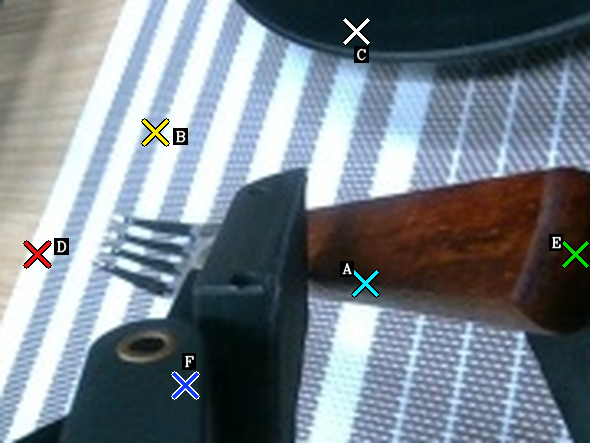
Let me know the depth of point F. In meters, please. 0.067
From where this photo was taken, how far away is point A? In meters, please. 0.103
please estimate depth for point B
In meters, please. 0.258
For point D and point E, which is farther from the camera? point D
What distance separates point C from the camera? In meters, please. 0.190
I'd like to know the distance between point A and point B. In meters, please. 0.170
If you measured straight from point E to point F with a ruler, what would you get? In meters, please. 0.041
